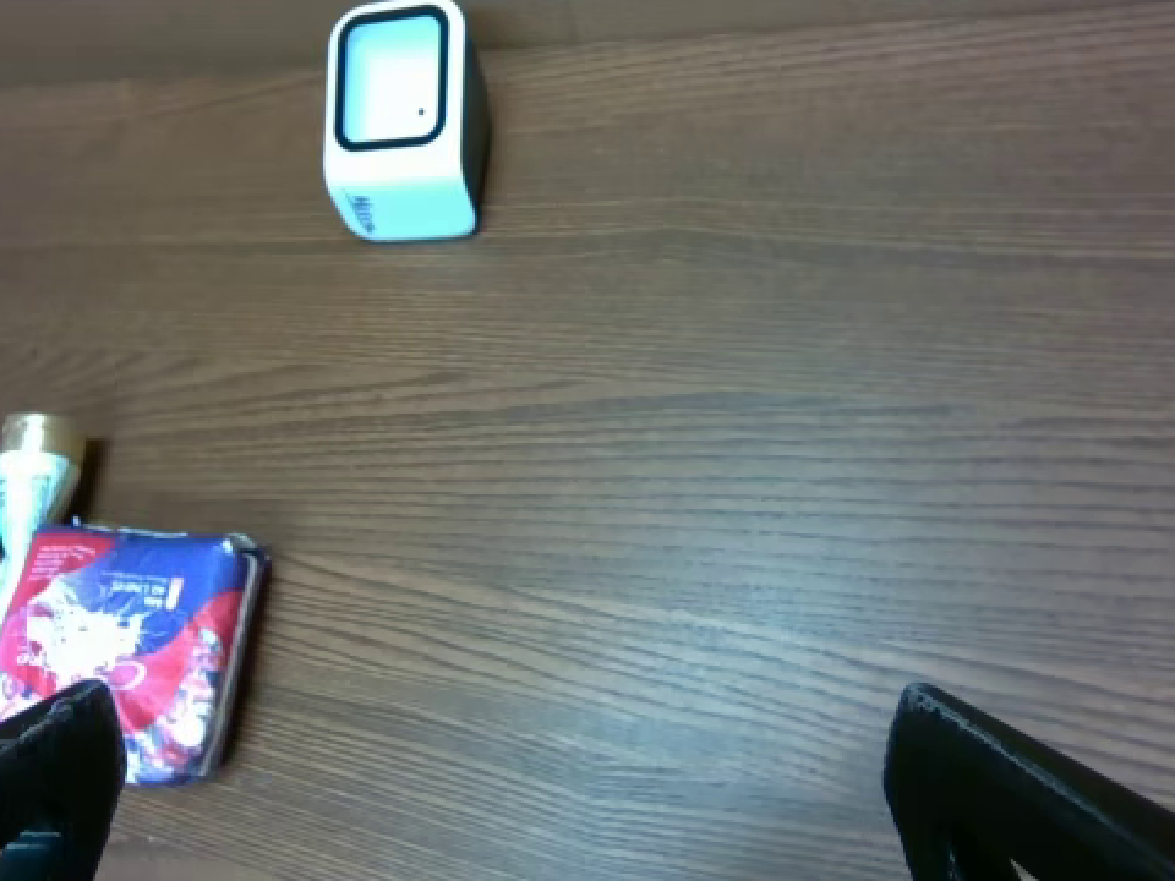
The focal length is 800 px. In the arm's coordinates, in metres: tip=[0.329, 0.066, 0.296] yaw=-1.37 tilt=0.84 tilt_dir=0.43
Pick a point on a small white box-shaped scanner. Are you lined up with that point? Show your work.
Small white box-shaped scanner: pixel (405, 145)
Where the gripper would land if lowered straight down: (663, 747)
Error right in the picture: about -0.122 m
Error up in the picture: about 0.328 m
Picture right, in the arm's axes = (cos(yaw), sin(yaw)) = (cos(-1.37), sin(-1.37)) = (0.199, -0.980)
Picture up, in the arm's axes = (-sin(yaw), cos(yaw)) = (0.980, 0.199)
Move = error right * picture right + error up * picture up = -0.122 * (0.199, -0.980) + 0.328 * (0.980, 0.199) = (0.297, 0.185) m
New position = tip + move = (0.329, 0.066) + (0.297, 0.185) = (0.626, 0.251) m
Distance to move = sqrt(0.297^2 + 0.185^2) = 0.350 m
Lined up (within 0.02 m)? 0.350 >= 0.02, so no
